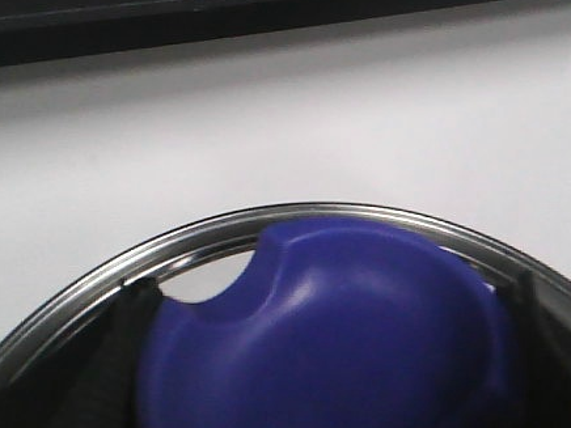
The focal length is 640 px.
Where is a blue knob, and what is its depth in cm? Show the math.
Location: (354, 360)
Edges: (143, 350), (516, 350)
Size in pixels = 516 − 143 = 373 px
Actual size ≈ 5.3 cm
Depth = focal length × actual size ÷ size in pixels = 640 × 5.3 ÷ 373 = 9.1 cm
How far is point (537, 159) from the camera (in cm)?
52.1
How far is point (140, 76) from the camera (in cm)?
37.9
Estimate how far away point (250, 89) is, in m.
0.410
